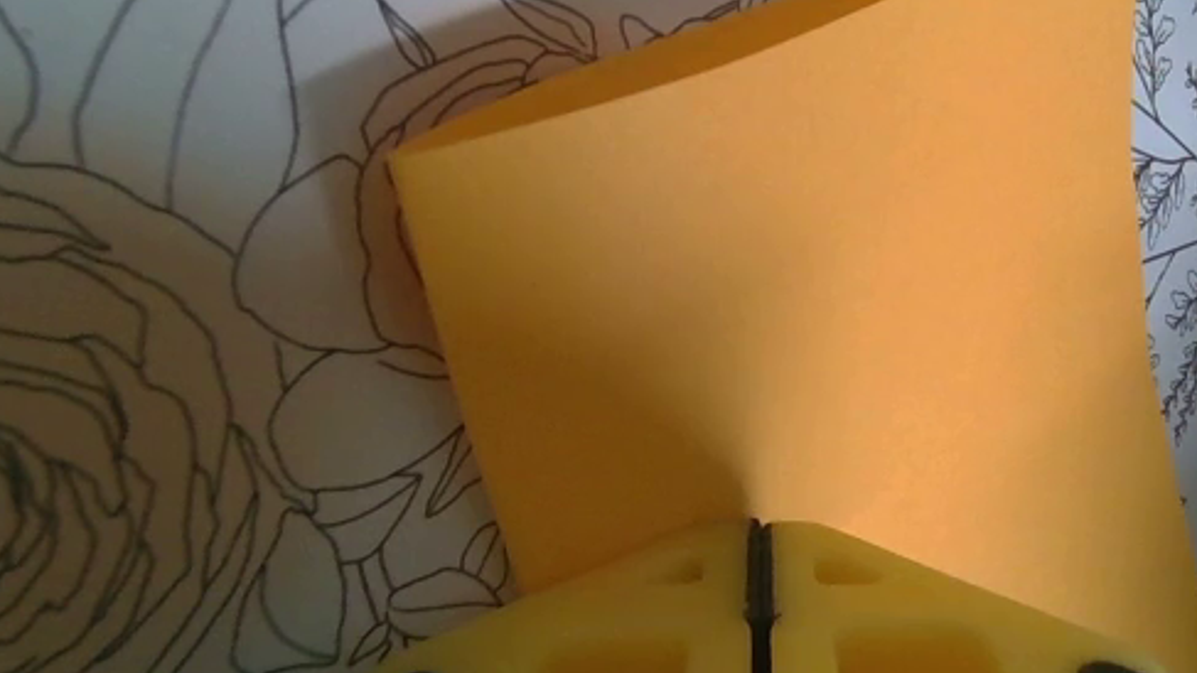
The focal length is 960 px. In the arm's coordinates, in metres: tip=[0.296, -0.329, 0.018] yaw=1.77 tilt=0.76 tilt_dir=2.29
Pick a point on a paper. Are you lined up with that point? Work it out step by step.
Paper: at (807, 264)
Spot straight below the gripper: (743, 556)
Gap right in the picture ≈ 0.006 m
Gap up in the picture ≈ 0.029 m
Picture right, in the arm's axes = (cos(yaw), sin(yaw)) = (cos(1.77), sin(1.77)) = (-0.198, 0.980)
Picture up, in the arm's axes = (-sin(yaw), cos(yaw)) = (-0.980, -0.198)
Move = gap right × picture right + gap up × picture up = 0.006 × (-0.198, 0.980) + 0.029 × (-0.980, -0.198) = (-0.030, 0.000) m
Target = tip + move = (0.296, -0.329) + (-0.030, 0.000) = (0.266, -0.329) m
Length of the move = √((-0.030)² + 0.000²) = 0.030 m
Lined up (within 0.02 m)? 0.030 ≥ 0.02, so no
